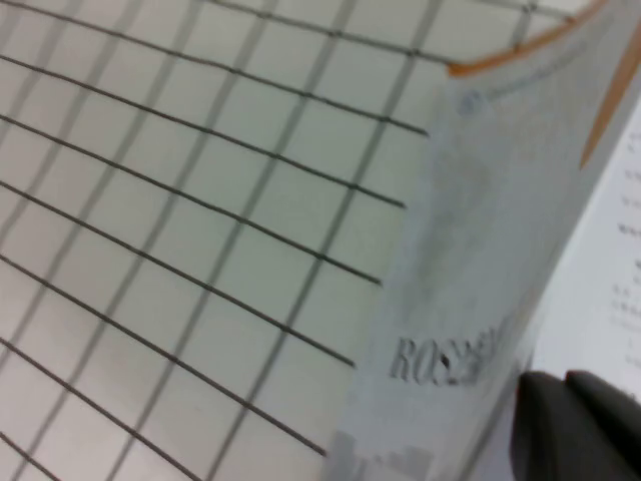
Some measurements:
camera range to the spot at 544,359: 9.7 inches
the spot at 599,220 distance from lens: 10.1 inches
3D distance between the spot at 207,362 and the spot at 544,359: 6.3 inches
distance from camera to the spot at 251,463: 11.1 inches
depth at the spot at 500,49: 12.3 inches
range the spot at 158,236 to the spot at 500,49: 8.2 inches
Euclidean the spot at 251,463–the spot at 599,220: 7.4 inches
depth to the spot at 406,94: 12.7 inches
